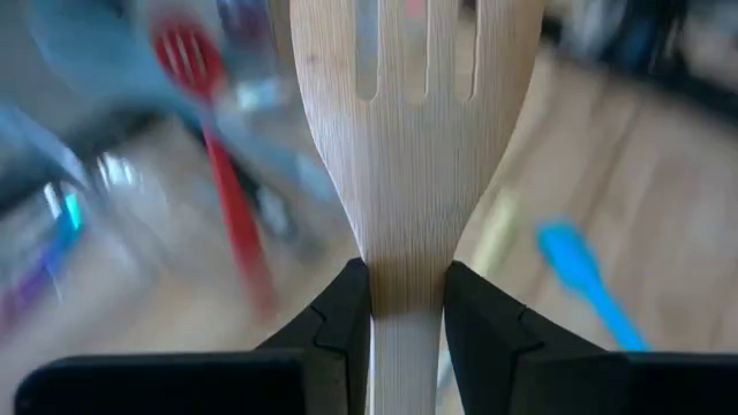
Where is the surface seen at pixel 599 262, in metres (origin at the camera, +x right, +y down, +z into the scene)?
(0.202, 0.046, 0.331)

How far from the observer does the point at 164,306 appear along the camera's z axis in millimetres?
289

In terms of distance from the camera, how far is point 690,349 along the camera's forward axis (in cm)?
29.5

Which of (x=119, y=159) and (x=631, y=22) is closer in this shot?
(x=119, y=159)

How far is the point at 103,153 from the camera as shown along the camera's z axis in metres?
0.36

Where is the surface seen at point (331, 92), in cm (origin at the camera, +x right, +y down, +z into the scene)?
(-0.8, -2.3, 7.4)

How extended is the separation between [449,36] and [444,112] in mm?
14

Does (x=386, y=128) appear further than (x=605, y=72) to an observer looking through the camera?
No

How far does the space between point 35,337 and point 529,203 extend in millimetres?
421

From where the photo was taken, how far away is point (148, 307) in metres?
0.29

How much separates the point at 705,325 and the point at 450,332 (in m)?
0.34

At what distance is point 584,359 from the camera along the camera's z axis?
4.4 cm

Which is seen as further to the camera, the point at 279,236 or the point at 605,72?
the point at 605,72

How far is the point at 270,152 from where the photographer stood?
314 millimetres

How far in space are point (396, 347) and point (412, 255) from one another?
25 mm

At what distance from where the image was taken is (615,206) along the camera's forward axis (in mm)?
363

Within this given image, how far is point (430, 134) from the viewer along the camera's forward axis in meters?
0.07

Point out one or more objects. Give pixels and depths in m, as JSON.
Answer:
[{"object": "wooden spatula", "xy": [409, 151], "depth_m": 0.076}]
